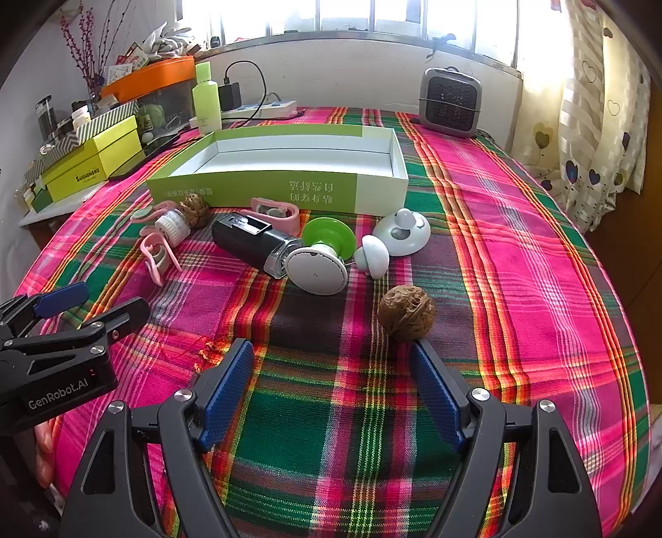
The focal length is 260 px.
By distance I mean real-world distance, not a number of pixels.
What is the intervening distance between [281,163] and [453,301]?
23.4 centimetres

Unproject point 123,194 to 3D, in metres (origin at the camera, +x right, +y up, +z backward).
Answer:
(-0.296, 0.120, -0.263)

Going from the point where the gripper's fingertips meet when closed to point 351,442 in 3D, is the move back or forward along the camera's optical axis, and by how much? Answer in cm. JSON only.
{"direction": "back", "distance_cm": 3.7}

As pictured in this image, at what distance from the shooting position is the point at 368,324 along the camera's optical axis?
0.13 metres

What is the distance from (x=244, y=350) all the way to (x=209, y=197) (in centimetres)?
15.6

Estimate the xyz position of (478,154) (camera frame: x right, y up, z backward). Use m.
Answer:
(0.246, 0.202, -0.331)

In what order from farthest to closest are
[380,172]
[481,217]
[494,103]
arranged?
[494,103] → [380,172] → [481,217]

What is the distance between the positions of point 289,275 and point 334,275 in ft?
0.09

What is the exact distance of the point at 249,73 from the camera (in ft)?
1.72

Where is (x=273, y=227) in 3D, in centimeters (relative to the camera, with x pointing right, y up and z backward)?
(-3.8, 3.4, -17.1)

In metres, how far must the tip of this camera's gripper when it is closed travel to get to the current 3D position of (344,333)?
0.01

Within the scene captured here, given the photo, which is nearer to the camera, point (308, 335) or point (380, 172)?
point (308, 335)

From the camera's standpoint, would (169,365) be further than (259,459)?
Yes

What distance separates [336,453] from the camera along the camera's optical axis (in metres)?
0.09

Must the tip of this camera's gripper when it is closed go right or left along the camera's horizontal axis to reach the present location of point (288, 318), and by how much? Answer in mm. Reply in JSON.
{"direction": "left", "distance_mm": 23}

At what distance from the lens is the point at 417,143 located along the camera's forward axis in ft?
1.07

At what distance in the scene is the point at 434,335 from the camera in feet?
0.41

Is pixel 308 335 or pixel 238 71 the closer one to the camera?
pixel 308 335

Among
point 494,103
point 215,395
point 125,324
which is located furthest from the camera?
point 494,103

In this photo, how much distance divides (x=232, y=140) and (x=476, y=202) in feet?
1.02

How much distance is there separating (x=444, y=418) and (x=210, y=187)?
0.732 feet

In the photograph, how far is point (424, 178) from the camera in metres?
0.25

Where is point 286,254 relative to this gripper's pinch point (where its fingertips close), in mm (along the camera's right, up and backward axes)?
(-25, 50, -16)

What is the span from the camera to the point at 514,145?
51.6 cm

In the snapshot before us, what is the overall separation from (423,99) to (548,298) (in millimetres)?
414

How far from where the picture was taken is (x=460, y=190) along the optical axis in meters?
0.23

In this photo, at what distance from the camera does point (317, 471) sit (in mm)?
83
